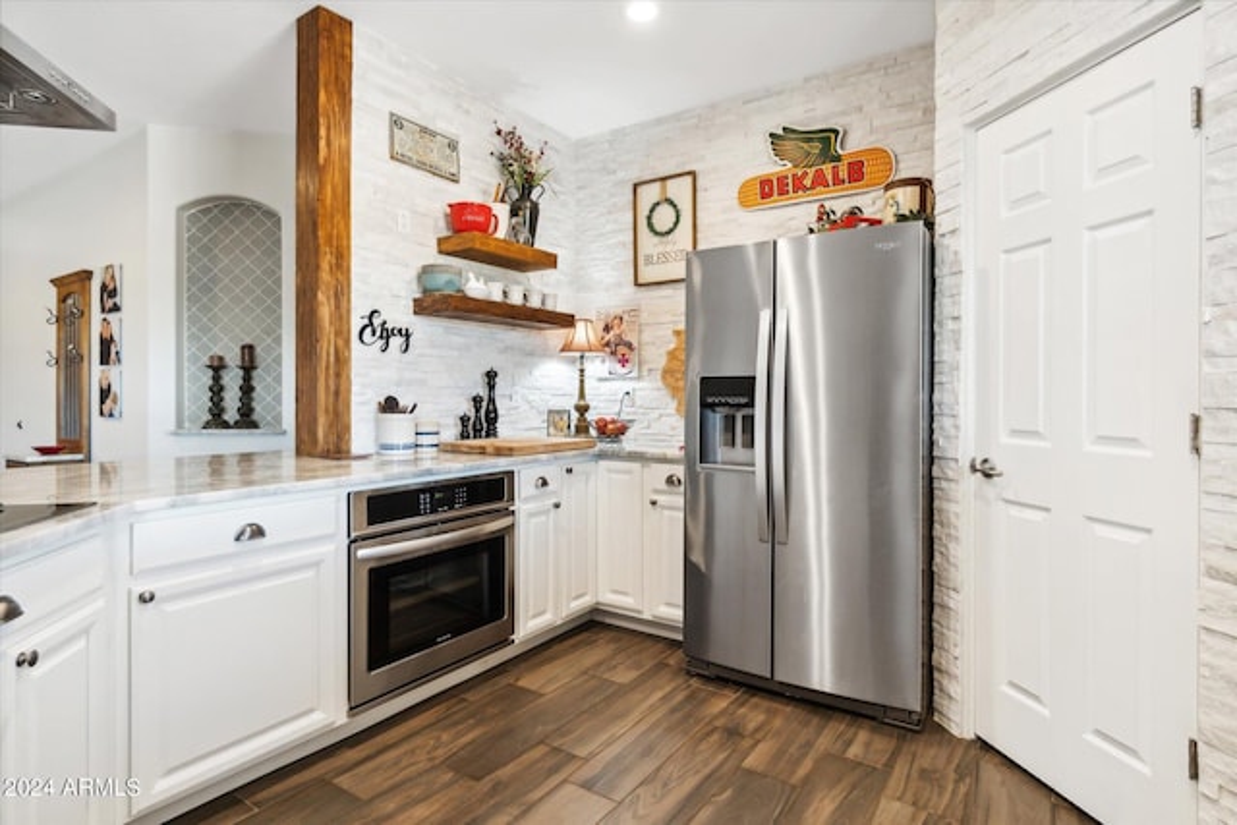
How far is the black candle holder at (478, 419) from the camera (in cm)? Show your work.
Edges: (477, 393), (477, 439)
Real size ~ 24.2 cm
Apparent size = 439 - 393 = 46 px
Focal length ~ 650 px
Distance = focal length * real size / apparent size = 650 * 24.2 / 46 = 342.0 cm
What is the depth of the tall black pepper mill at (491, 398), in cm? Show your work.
Edges: (491, 368), (491, 438)
Real size ~ 37.9 cm
Apparent size = 438 - 368 = 70 px
Distance = focal length * real size / apparent size = 650 * 37.9 / 70 = 351.9 cm
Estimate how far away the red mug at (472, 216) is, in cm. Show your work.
Edges: (446, 216), (498, 219)
Real size ~ 25.8 cm
Apparent size = sqrt((498 - 446)**2 + (219 - 216)**2) = 52 px
Distance = focal length * real size / apparent size = 650 * 25.8 / 52 = 322.5 cm
